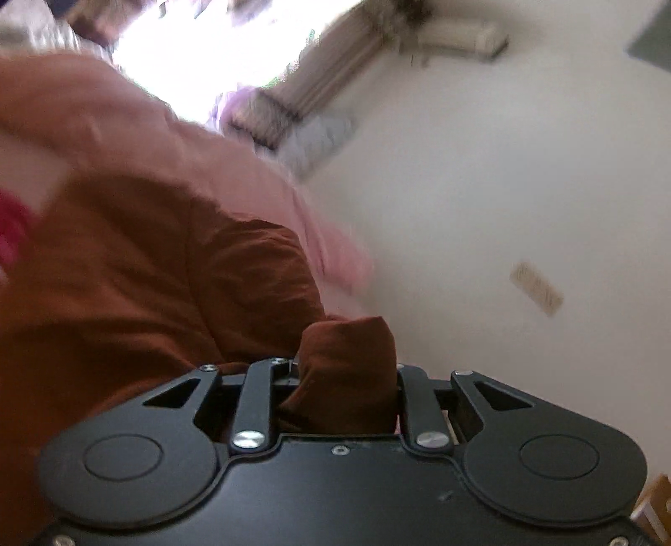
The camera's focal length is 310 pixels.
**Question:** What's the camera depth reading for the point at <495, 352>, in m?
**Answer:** 1.1

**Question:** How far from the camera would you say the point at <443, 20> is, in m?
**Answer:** 1.7

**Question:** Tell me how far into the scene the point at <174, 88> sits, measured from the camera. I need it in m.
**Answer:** 1.9

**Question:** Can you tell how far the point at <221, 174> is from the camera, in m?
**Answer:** 0.6

